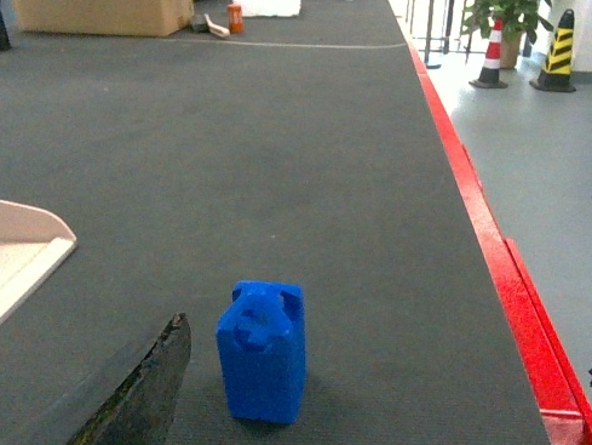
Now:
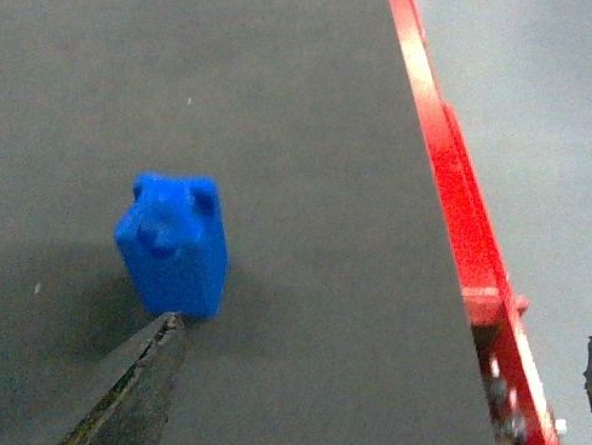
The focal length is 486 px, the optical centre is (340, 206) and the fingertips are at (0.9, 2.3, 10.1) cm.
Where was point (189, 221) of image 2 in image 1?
[279, 317]
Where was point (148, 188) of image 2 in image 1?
[246, 289]
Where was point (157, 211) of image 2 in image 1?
[254, 307]
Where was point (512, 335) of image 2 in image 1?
out of view
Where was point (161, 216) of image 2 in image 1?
[256, 311]
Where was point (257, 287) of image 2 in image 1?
[333, 397]
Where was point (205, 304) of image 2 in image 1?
[286, 405]
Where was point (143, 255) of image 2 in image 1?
[237, 350]
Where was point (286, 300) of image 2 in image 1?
[361, 410]
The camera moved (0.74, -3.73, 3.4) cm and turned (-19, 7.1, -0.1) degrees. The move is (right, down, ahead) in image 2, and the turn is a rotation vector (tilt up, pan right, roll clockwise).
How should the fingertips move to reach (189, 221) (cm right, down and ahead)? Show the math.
Same point in image 1: (279, 317)
Lens distortion: small
With the camera's turn undone = (279, 317) rotated by (19, -7.1, 0.1) degrees = (218, 154)
Shift in y = 154 - 221 = -67 px
Pixels from centre = 154 - 206 = -52 px
Depth = (focal length * move down - pixels from centre * move ahead) / shift = (486 * (-3.73) - (-52) * 3.4) / (-67) = (-1812.78 - (-176.8)) / (-67) = -1635.98 / (-67) = 24.4 cm
Right of the camera = (x - centre x) * depth / focal length = (189 - 340) * 24.4 / 486 = -7.6 cm
Down from the camera = (y - centre y) * depth / focal length = (221 - 206) * 24.4 / 486 = 0.8 cm
Offset = (right, down, depth) - fingertips = (-7.6, 0.8, 24.4) - (0.9, 2.3, 10.1) = (-8.5, -1.5, 14.3) cm
Between the fingers? no
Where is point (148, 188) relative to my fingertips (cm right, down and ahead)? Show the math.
Same point in image 1: (246, 289)
Lens distortion: small
With the camera's turn undone = (246, 289) rotated by (19, -7.1, 0.1) degrees = (181, 126)
Shift in y = 126 - 188 = -62 px
Pixels from centre = 126 - 206 = -80 px
Depth = (focal length * move down - pixels from centre * move ahead) / shift = (486 * (-3.73) - (-80) * 3.4) / (-62) = (-1812.78 - (-272)) / (-62) = -1540.78 / (-62) = 24.9 cm
Right of the camera = (x - centre x) * depth / focal length = (148 - 340) * 24.9 / 486 = -9.8 cm
Down from the camera = (y - centre y) * depth / focal length = (188 - 206) * 24.9 / 486 = -0.9 cm
Offset = (right, down, depth) - fingertips = (-9.8, -0.9, 24.9) - (0.9, 2.3, 10.1) = (-10.7, -3.2, 14.8) cm
Between the fingers? no
